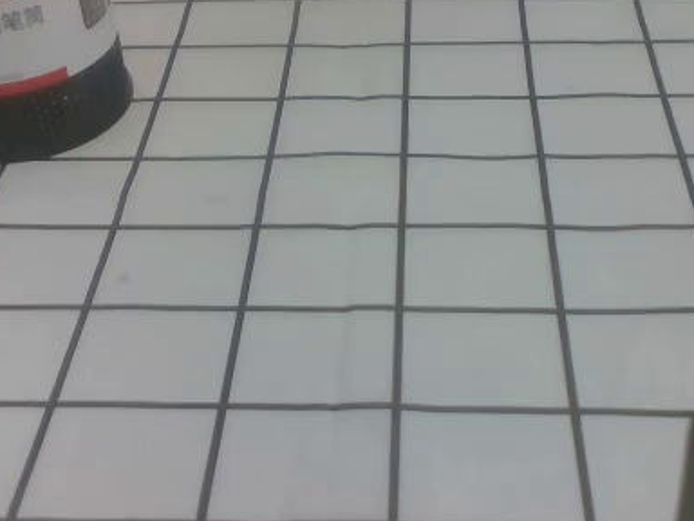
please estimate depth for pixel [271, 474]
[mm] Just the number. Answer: 282
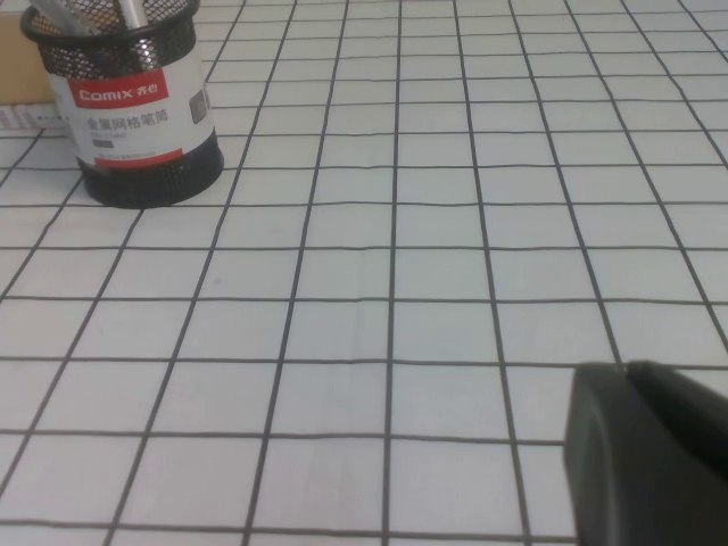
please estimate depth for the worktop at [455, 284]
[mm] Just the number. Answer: 333
